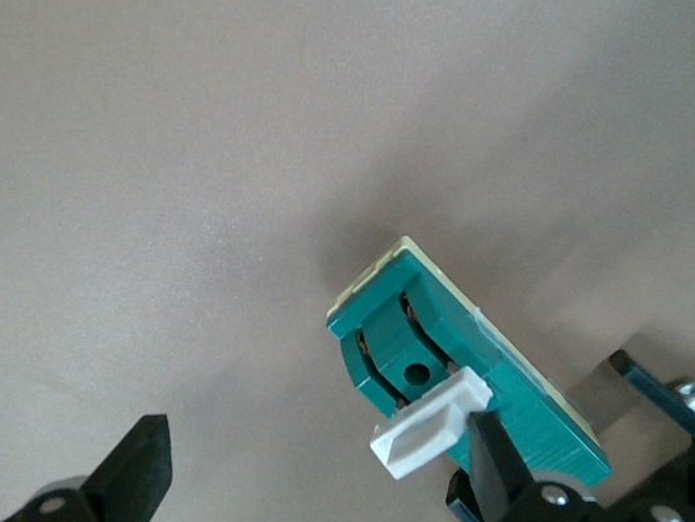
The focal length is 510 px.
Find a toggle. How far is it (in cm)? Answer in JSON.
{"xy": [431, 429], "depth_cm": 15.8}
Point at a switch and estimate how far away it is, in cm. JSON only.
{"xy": [507, 372], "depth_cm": 18.6}
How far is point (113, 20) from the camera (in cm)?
19.8
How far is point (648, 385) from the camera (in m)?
0.198
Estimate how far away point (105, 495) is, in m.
0.113
